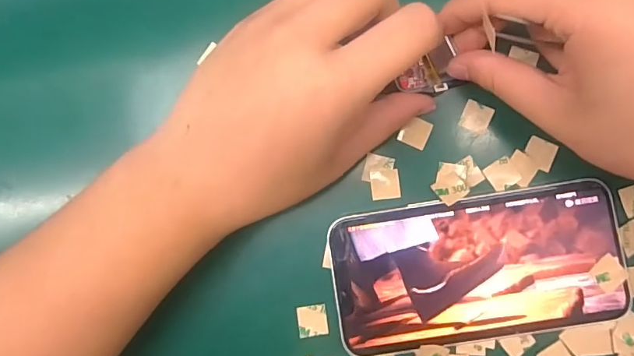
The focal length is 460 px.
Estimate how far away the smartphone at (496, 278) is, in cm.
23.4
